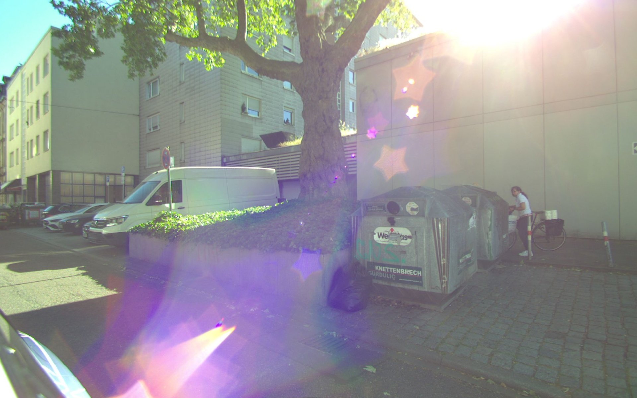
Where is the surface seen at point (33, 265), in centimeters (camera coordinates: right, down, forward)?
(-713, 167, 844)

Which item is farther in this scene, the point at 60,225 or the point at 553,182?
the point at 60,225

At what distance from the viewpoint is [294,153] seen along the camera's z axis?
54.8ft

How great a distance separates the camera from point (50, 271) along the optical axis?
24.7 feet

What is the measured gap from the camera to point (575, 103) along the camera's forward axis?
9.45 metres

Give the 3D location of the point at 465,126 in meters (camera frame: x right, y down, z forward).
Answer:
(5.22, -2.37, 11.34)

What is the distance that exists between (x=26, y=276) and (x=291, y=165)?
453 inches

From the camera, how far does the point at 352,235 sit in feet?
17.8

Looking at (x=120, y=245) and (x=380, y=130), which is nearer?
(x=120, y=245)

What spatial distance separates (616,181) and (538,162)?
1.85 meters

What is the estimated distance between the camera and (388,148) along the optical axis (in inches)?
520

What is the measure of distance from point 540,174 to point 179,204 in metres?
11.2

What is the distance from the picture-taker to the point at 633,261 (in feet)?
21.6

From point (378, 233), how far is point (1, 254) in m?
12.2

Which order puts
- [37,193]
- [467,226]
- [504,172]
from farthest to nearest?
1. [37,193]
2. [504,172]
3. [467,226]

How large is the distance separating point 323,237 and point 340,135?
525cm

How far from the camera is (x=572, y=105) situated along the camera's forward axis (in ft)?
31.2

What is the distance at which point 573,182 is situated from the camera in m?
9.45

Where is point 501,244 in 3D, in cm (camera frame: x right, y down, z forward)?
(354, 86, 624)

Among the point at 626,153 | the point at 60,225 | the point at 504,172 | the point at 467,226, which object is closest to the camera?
the point at 467,226

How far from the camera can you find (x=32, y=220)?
20.5 meters

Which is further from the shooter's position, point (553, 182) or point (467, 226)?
point (553, 182)

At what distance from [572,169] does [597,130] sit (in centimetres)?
114
